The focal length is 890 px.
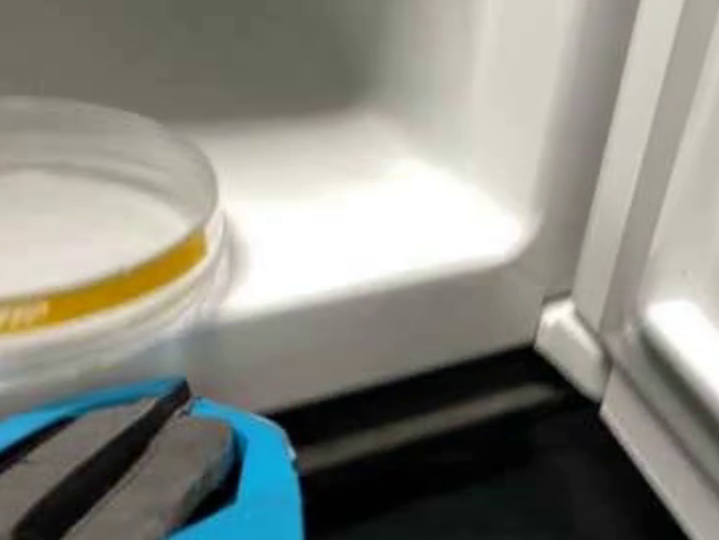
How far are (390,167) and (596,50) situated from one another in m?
0.09

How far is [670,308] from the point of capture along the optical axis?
8.59 inches

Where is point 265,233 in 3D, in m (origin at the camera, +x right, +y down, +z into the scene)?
(-0.026, -0.010, 0.254)

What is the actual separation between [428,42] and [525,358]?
0.341ft

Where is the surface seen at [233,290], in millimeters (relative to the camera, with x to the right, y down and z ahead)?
(-32, 5, 229)

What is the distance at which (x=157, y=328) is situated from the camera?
0.675 ft

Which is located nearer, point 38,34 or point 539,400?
point 539,400

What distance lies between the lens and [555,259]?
25.8 centimetres

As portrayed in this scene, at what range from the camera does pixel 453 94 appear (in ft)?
0.91

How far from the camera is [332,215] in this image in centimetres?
26.5

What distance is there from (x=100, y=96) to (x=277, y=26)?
0.315 ft

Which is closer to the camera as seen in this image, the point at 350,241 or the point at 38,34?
the point at 350,241

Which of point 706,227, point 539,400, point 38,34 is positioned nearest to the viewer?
point 706,227

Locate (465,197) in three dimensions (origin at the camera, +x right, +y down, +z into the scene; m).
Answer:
(0.033, -0.022, 0.274)

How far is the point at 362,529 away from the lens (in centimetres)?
27.4

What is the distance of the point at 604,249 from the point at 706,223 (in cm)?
4.2

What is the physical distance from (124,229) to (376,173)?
83 millimetres

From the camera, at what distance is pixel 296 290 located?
0.23 metres

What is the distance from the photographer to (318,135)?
311 millimetres

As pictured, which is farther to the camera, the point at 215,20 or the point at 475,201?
the point at 215,20

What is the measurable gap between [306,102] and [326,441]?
0.14 m

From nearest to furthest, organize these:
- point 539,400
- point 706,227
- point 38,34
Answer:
point 706,227 < point 539,400 < point 38,34

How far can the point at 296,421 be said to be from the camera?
0.26m
